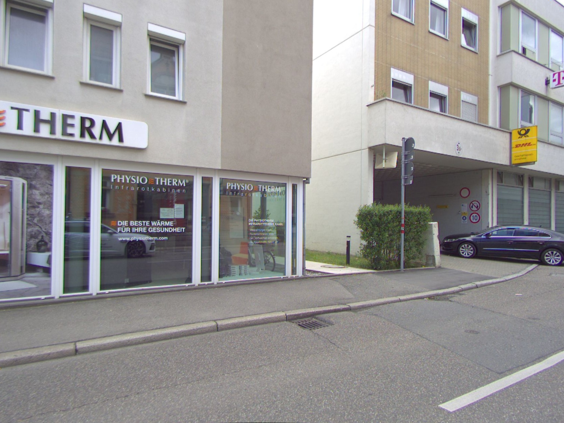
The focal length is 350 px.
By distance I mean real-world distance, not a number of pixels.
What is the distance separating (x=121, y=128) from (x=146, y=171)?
109 centimetres

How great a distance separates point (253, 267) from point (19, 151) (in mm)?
5752

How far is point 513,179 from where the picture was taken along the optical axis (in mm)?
20170

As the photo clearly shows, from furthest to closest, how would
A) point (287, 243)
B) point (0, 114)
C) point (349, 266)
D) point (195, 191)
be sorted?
point (349, 266) → point (287, 243) → point (195, 191) → point (0, 114)

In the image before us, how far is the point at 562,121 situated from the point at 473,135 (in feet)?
32.9

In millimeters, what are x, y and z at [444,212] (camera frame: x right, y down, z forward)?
(9230, 46, 20306)

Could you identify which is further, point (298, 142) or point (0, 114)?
point (298, 142)

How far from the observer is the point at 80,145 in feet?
20.5

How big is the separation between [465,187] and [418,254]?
33.5ft

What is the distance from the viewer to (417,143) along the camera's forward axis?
13.9 metres

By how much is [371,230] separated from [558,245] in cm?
833

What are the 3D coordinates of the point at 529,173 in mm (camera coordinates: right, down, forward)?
(14556, -2139, 21291)

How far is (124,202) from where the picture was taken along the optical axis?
1951 cm

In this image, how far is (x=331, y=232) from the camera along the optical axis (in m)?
15.2

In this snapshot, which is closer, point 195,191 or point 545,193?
point 195,191

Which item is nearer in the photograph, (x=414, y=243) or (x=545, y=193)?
(x=414, y=243)

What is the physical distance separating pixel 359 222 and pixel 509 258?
792cm

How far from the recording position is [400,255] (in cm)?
1219

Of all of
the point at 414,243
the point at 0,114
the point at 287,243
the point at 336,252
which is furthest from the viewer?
the point at 336,252

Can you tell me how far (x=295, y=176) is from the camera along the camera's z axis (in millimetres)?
9172

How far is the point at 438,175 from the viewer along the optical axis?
67.7ft

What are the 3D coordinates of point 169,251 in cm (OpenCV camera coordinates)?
(-486, 167, 1469)

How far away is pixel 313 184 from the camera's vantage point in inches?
643
